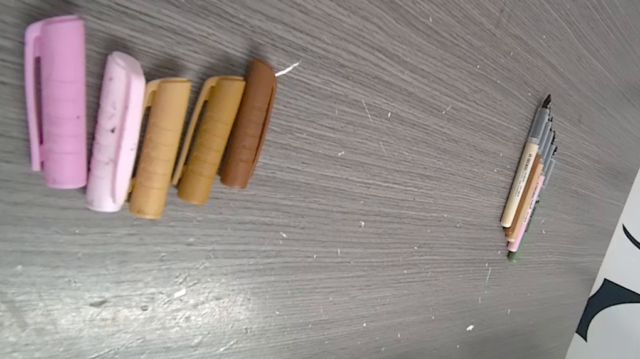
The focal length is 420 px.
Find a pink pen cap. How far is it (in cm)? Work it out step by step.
Pixel: (55, 38)
Edges: (26, 102), (85, 101)
Apparent size = sqrt((85 - 26)^2 + (102 - 101)^2) = 59 px
True size: about 2.1 cm
Depth = focal length * true size / apparent size = 420 * 2.1 / 59 = 14.9 cm
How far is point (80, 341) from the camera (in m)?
0.189
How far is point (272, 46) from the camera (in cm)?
20.8
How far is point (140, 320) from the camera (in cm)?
20.4
